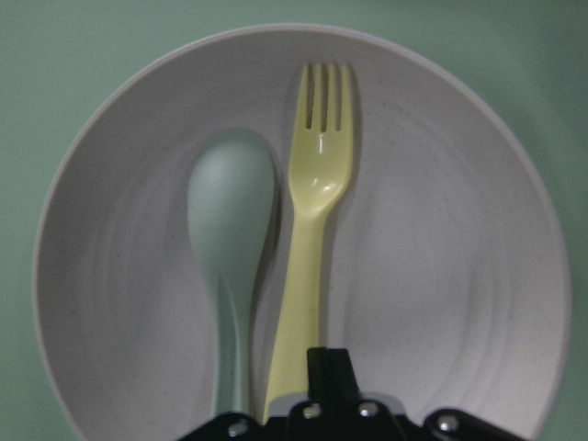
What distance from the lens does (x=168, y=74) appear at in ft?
0.52

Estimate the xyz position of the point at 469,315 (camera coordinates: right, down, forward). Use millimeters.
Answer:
(67, 36, 163)

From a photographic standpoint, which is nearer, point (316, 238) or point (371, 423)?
point (371, 423)

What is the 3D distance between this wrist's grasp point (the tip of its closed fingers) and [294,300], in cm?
3.1

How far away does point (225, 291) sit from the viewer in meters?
0.17

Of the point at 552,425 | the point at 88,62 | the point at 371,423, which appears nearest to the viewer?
the point at 371,423

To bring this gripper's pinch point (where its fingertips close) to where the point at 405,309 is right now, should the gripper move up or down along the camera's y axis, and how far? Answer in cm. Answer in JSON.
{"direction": "up", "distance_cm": 2.3}

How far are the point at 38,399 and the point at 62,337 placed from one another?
0.174 feet

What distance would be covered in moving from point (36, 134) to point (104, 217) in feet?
0.20

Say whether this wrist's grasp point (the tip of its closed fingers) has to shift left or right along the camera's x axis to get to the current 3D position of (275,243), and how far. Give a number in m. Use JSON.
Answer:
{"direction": "left", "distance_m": 0.021}

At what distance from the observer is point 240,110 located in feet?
0.56

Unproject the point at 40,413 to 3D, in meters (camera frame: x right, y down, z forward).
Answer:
(-0.121, 0.092, 0.202)

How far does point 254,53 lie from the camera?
0.16m

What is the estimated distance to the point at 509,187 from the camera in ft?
0.48

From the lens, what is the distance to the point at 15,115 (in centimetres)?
20.0

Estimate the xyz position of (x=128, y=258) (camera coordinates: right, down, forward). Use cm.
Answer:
(-7.2, 1.6, 18.4)

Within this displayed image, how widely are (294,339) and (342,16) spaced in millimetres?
132

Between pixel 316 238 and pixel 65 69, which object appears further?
pixel 65 69

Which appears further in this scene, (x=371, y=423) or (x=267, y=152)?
(x=267, y=152)

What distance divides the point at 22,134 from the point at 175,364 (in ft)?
0.42

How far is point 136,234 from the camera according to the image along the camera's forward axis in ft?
0.60

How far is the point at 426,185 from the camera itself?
0.539 ft

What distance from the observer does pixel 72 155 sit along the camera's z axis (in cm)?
16.3

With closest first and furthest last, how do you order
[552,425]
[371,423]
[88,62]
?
[371,423], [552,425], [88,62]

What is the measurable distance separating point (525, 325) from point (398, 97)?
93mm

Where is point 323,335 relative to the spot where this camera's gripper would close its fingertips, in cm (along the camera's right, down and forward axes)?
(0.0, -1.1, 1.5)

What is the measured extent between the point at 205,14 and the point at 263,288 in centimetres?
12.0
